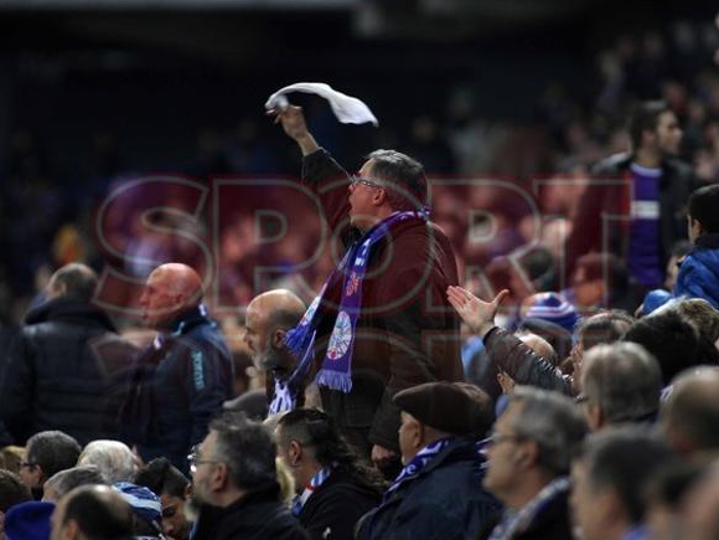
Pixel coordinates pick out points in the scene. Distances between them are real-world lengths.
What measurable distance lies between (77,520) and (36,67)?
1564 inches

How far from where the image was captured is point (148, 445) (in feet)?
61.5

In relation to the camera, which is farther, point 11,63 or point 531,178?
point 11,63

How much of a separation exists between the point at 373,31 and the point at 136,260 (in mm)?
14107

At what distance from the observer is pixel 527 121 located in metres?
43.4

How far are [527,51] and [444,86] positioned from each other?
7.61 feet

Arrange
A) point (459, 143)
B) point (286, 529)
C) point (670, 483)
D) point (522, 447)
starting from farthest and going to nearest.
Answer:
1. point (459, 143)
2. point (286, 529)
3. point (522, 447)
4. point (670, 483)

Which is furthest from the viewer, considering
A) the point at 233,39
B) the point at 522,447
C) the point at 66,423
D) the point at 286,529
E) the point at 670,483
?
the point at 233,39

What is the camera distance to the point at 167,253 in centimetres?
2980

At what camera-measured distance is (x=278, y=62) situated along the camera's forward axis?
49.8 m

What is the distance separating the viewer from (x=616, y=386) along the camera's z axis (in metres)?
11.4

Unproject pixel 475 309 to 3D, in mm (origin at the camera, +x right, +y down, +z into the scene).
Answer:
(456, 156, 14397)

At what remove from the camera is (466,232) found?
27.0 metres

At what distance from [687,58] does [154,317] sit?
1848cm

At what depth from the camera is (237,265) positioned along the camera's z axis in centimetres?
2816

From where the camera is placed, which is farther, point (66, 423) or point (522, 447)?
point (66, 423)

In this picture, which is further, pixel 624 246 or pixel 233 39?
pixel 233 39

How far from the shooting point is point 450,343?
15772 mm

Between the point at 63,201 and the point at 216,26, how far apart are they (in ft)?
13.6

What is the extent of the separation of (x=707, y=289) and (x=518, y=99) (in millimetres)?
28681

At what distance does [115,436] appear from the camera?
1936cm

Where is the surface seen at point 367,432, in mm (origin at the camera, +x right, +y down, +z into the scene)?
(35, 699, 15750)

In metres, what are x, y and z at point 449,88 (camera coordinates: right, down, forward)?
(1.18, -2.39, 48.25)
